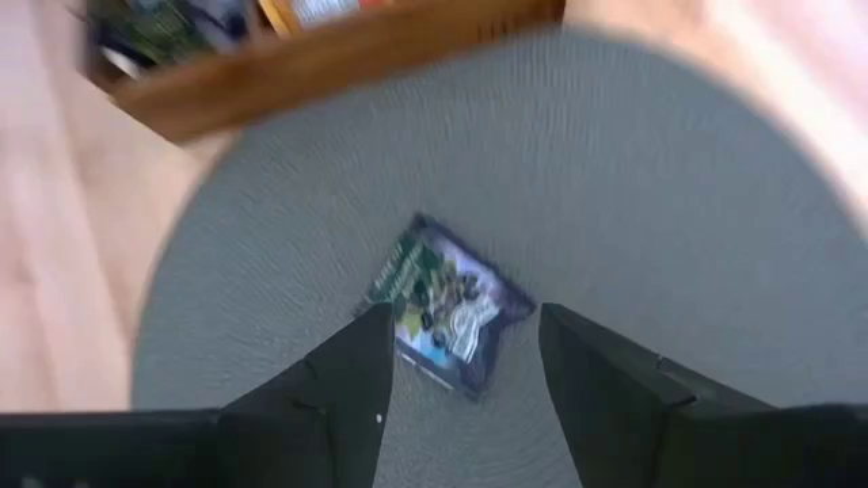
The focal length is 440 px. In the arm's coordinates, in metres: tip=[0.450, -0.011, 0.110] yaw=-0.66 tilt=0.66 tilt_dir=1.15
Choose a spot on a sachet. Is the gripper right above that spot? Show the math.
Sachet: pixel (442, 304)
Spot straight below the gripper: (492, 344)
Gap right in the image: about -0.024 m
Gap up in the image: about 0.019 m
Image right, in the arm's axes = (cos(yaw), sin(yaw)) = (cos(-0.66), sin(-0.66)) = (0.790, -0.613)
Image up, in the arm's axes = (-sin(yaw), cos(yaw)) = (0.613, 0.790)
Move = gap right * image right + gap up * image up = -0.024 * (0.790, -0.613) + 0.019 * (0.613, 0.790) = (-0.007, 0.030) m
New position = tip + move = (0.450, -0.011) + (-0.007, 0.030) = (0.443, 0.019) m
Length of the move = sqrt((-0.007)^2 + 0.030^2) = 0.031 m
Lined up (within 0.02 m)? 0.031 >= 0.02, so no
